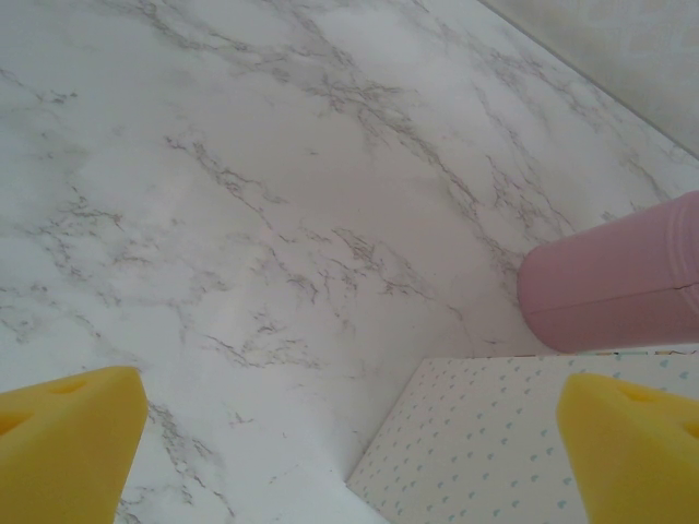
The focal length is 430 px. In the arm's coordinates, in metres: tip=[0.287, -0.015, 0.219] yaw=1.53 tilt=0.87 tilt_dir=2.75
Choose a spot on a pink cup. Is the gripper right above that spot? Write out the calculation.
Pink cup: pixel (615, 284)
Where the gripper would land: (232, 389)
Offset right in the image ~ 0.248 m
Offset up in the image ~ 0.076 m
Image right, in the arm's axes = (cos(yaw), sin(yaw)) = (cos(1.53), sin(1.53)) = (0.041, 0.999)
Image up, in the arm's axes = (-sin(yaw), cos(yaw)) = (-0.999, 0.041)
Move = offset right * image right + offset up * image up = 0.248 * (0.041, 0.999) + 0.076 * (-0.999, 0.041) = (-0.066, 0.251) m
New position = tip + move = (0.287, -0.015) + (-0.066, 0.251) = (0.221, 0.236) m
Length of the move = sqrt((-0.066)**2 + 0.251**2) = 0.260 m
Lined up (within 0.02 m)? 0.260 >= 0.02, so no
